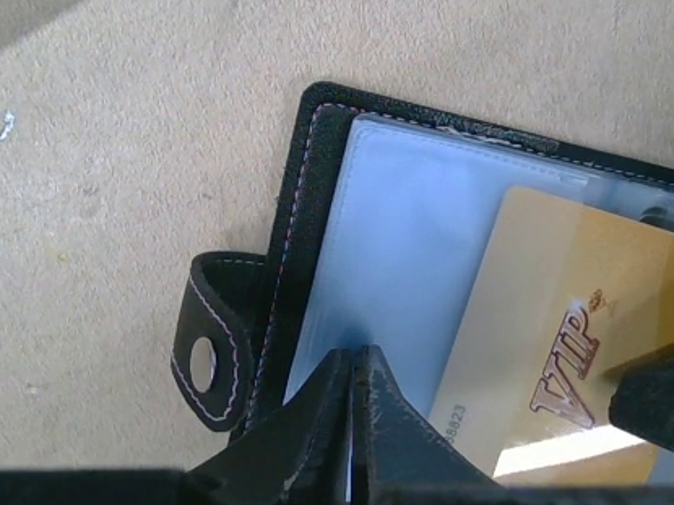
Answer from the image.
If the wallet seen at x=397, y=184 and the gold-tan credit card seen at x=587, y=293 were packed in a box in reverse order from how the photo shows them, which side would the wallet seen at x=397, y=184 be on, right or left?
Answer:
right
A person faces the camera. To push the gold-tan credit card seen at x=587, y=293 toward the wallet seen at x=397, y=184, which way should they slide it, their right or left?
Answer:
right
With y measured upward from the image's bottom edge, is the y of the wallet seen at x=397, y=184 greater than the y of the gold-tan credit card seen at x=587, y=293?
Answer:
yes
